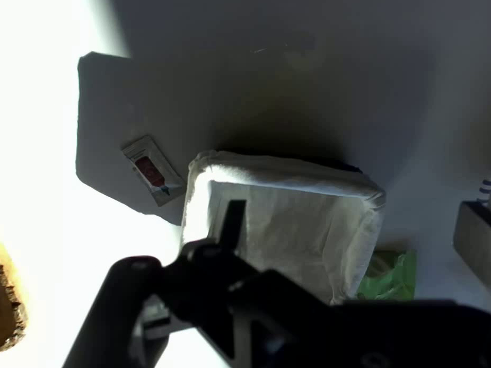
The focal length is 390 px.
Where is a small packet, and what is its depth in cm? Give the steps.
Location: (154, 169)
Edge pixels: (134, 142), (174, 198)
Apparent size = sqrt((174 - 134)^2 + (198 - 142)^2) = 69 px
Real size ≈ 7.4 cm
Distance = focal length * real size / apparent size = 390 * 7.4 / 69 = 41.8 cm
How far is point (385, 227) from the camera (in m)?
0.472
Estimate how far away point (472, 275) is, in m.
0.512
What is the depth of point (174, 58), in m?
0.373
